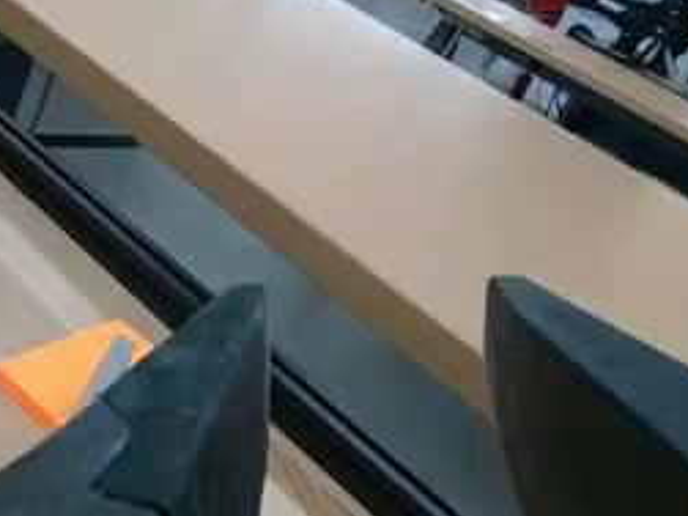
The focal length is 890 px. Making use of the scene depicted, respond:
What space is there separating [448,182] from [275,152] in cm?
16.7

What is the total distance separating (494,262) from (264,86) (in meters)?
0.239

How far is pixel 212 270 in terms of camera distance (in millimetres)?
482

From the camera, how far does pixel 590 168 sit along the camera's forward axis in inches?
37.82

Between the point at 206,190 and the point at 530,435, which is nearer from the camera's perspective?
the point at 530,435

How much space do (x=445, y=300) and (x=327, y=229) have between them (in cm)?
7.3

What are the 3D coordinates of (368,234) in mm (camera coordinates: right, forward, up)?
(13, 510, 14)

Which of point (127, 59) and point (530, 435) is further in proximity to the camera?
point (127, 59)

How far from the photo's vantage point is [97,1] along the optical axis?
26.96 inches

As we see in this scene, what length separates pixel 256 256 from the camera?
517 millimetres

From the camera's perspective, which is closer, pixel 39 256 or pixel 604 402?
pixel 604 402

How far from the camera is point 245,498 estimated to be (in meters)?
0.090

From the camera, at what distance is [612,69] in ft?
6.701

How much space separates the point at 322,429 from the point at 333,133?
30.1cm

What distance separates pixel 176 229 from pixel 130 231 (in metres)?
0.039

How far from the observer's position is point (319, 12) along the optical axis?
109.9 cm

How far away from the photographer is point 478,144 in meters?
0.830

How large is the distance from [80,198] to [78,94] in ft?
0.387

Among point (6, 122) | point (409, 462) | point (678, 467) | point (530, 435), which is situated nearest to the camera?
point (678, 467)

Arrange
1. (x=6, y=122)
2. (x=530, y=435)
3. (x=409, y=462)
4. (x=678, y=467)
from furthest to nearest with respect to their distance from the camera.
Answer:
(x=6, y=122) → (x=409, y=462) → (x=530, y=435) → (x=678, y=467)

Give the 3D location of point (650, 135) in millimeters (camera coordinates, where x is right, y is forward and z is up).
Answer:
(591, 1764, 239)

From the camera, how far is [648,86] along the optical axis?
2076 mm

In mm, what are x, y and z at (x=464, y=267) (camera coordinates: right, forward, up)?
(69, 529, -4)
